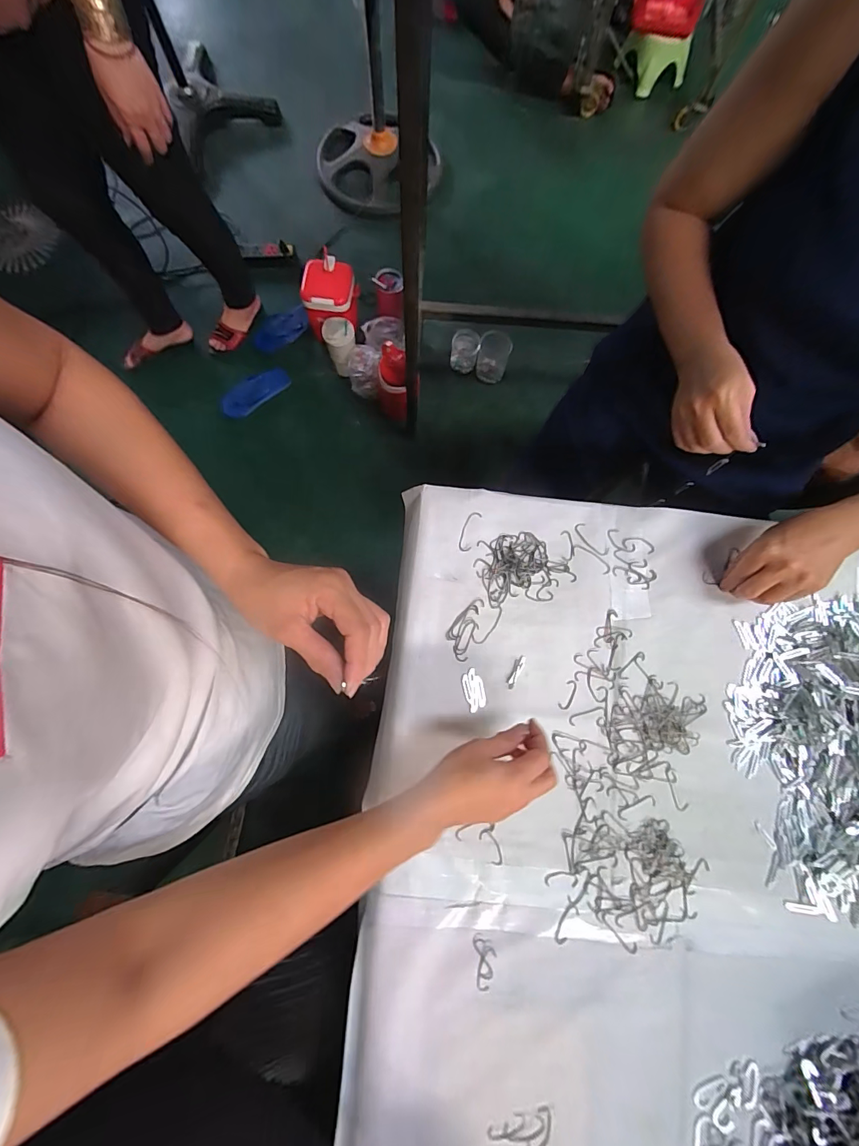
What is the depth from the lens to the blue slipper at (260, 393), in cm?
130.5
